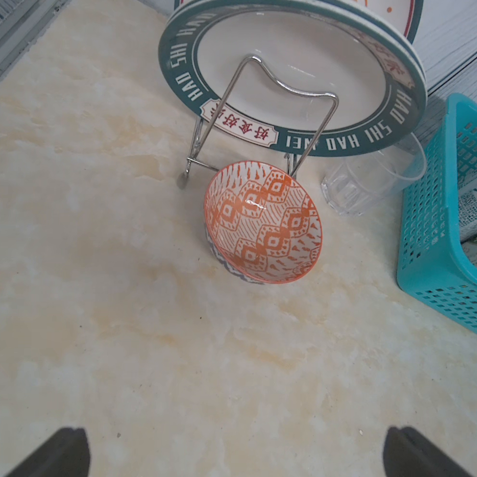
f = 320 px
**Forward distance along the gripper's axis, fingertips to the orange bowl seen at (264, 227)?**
24.8 centimetres

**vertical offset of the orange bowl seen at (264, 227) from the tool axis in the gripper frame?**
4.2 centimetres down

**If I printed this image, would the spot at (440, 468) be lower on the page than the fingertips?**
yes

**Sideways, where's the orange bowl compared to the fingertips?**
3.9 centimetres to the right

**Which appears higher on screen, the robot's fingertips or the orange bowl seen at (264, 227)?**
the orange bowl seen at (264, 227)

